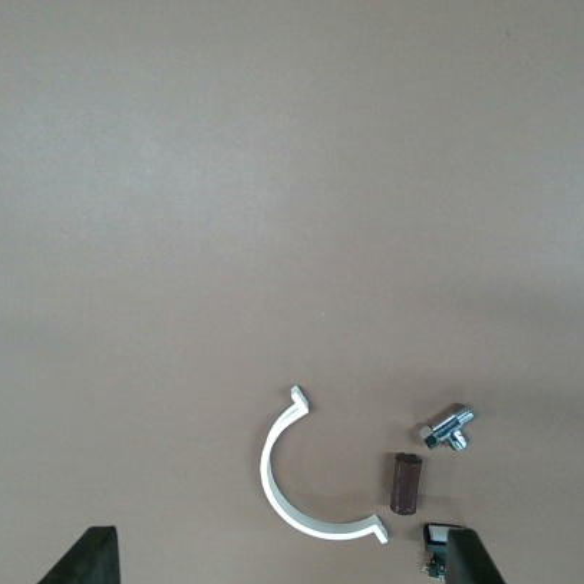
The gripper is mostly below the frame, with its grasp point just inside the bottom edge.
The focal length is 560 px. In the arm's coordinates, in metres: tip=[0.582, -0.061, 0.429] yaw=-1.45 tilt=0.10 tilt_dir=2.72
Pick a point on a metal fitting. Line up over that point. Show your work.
Metal fitting: at (448, 431)
Where the gripper would land: (328, 339)
Error right in the picture ≈ 0.125 m
Error up in the picture ≈ -0.096 m
Picture right, in the arm's axes = (cos(yaw), sin(yaw)) = (cos(-1.45), sin(-1.45)) = (0.121, -0.993)
Picture up, in the arm's axes = (-sin(yaw), cos(yaw)) = (0.993, 0.121)
Move = error right * picture right + error up * picture up = 0.125 * (0.121, -0.993) + (-0.096) * (0.993, 0.121) = (-0.080, -0.136) m
Goal = tip + move = (0.582, -0.061) + (-0.080, -0.136) = (0.502, -0.197) m
Distance to move = sqrt((-0.080)^2 + (-0.136)^2) = 0.158 m
Lined up before moving (within 0.02 m)? 0.158 >= 0.02, so no
